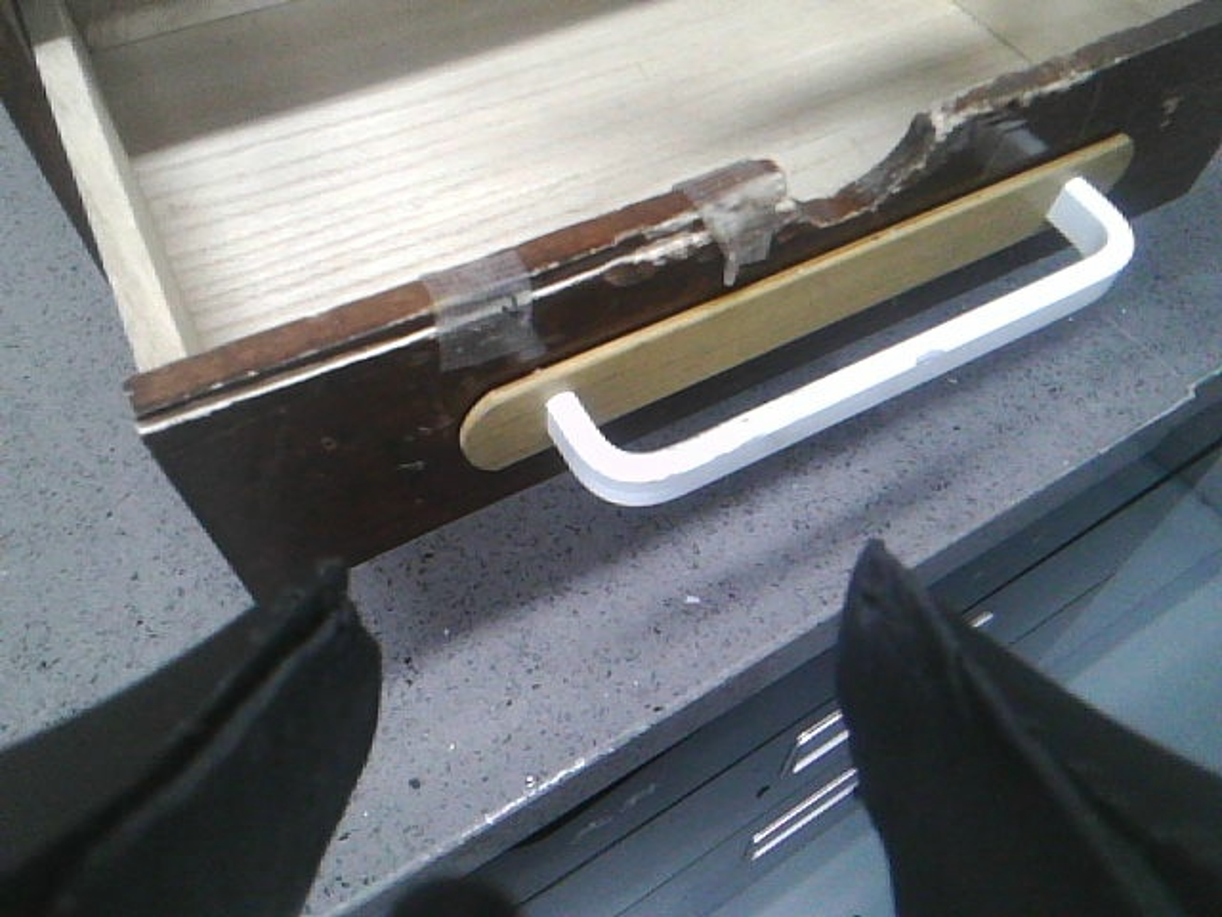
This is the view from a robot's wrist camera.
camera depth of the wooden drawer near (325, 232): 11 inches
